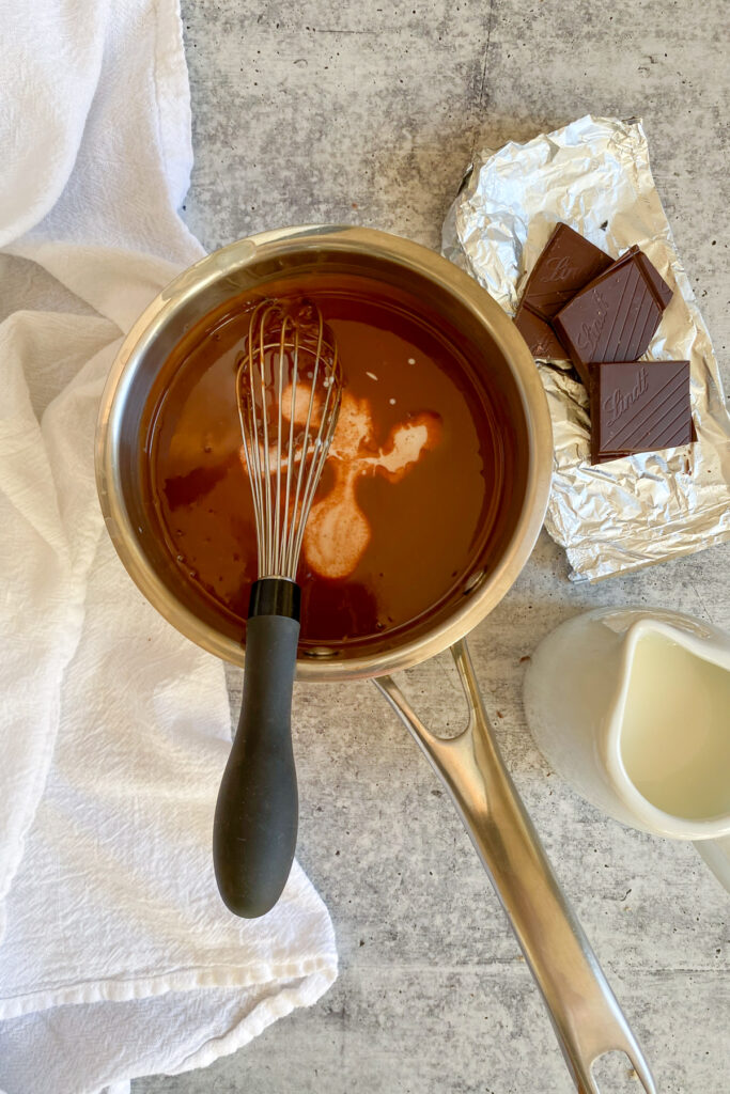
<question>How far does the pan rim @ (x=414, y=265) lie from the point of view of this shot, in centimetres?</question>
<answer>That's 39.6 centimetres.</answer>
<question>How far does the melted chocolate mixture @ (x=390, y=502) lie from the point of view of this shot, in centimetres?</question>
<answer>That's 41.8 centimetres.</answer>
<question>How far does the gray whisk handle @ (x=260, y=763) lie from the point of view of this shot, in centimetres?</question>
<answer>That's 33.0 centimetres.</answer>
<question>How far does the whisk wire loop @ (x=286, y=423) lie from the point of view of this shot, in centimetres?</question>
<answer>That's 42.2 centimetres.</answer>
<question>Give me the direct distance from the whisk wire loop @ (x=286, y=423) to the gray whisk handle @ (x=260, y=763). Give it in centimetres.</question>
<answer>About 14.6 centimetres apart.</answer>
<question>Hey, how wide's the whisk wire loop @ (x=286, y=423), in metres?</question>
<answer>Approximately 0.036 metres.</answer>
